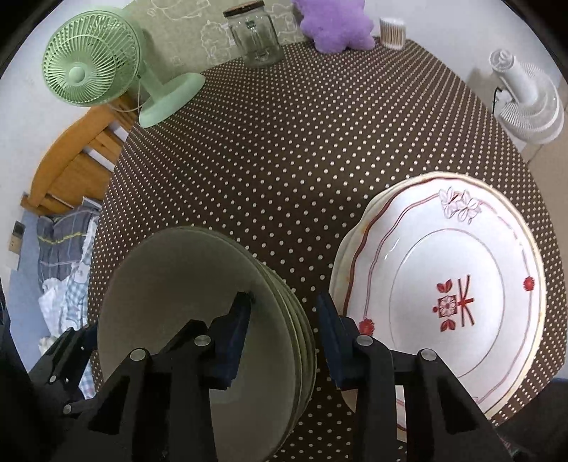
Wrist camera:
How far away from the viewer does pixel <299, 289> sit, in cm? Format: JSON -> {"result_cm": 17.6}
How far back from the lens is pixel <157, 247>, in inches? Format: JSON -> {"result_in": 4.2}
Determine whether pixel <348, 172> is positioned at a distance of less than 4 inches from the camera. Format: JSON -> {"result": false}
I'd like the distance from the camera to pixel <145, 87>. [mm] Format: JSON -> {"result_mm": 295}
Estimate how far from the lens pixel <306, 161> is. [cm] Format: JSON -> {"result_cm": 21.4}
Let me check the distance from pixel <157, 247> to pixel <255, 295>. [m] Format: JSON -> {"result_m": 0.061}
